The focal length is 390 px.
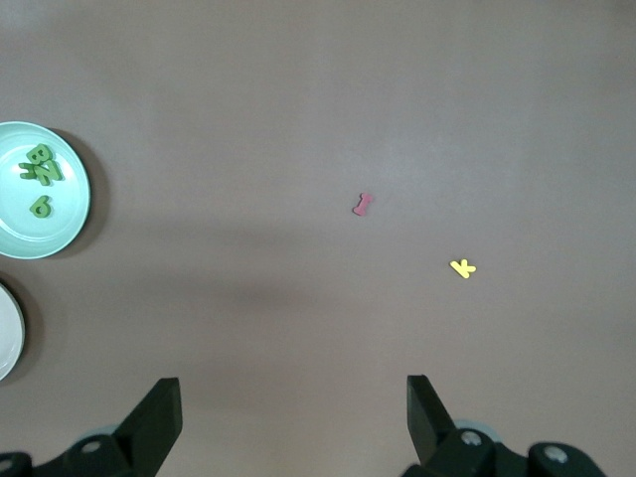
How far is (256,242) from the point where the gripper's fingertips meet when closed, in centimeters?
42.6

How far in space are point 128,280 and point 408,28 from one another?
55.6cm

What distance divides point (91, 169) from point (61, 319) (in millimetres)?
242

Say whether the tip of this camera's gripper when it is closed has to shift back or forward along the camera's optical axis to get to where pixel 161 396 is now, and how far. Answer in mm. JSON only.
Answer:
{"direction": "back", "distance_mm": 34}

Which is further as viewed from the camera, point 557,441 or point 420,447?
point 557,441

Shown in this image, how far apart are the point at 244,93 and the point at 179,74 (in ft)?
0.327

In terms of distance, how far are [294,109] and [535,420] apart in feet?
1.982

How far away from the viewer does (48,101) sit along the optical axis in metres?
0.563

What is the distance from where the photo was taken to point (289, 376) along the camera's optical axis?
600mm

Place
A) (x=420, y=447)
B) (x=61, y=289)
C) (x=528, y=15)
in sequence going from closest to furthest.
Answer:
(x=420, y=447), (x=528, y=15), (x=61, y=289)

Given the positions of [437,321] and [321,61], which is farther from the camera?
[437,321]

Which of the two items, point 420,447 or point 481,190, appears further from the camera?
point 481,190

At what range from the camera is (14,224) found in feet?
1.901

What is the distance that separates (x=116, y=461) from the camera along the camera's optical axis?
3.80 inches

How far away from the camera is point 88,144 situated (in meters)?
0.568

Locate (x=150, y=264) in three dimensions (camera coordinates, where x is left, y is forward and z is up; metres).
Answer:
(0.259, 0.586, -0.038)

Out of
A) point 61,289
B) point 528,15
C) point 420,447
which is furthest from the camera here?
point 61,289

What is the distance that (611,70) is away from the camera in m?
0.536

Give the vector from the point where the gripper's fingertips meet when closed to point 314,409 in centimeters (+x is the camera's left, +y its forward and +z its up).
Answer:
(-0.2, 44.1, -20.8)

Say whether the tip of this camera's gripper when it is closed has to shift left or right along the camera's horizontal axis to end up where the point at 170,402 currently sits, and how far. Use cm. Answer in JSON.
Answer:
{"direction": "left", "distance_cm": 4.3}

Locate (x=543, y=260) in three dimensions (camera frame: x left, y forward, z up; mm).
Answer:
(-332, 569, -31)

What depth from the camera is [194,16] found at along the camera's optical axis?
544 mm

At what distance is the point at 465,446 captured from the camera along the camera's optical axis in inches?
3.91

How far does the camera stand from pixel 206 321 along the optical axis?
594 millimetres

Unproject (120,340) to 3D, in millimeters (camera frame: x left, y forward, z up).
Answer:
(314, 601, -158)

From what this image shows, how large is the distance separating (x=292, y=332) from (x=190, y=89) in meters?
0.390

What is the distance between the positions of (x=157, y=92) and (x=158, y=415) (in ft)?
1.779
